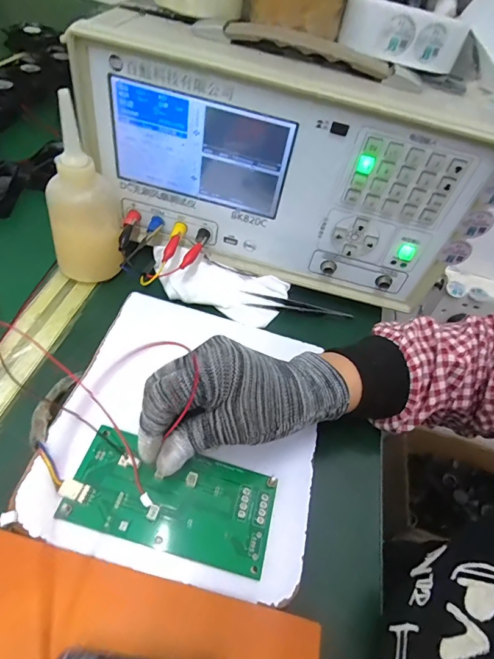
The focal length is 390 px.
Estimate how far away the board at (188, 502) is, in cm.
26.3
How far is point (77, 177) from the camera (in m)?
0.322
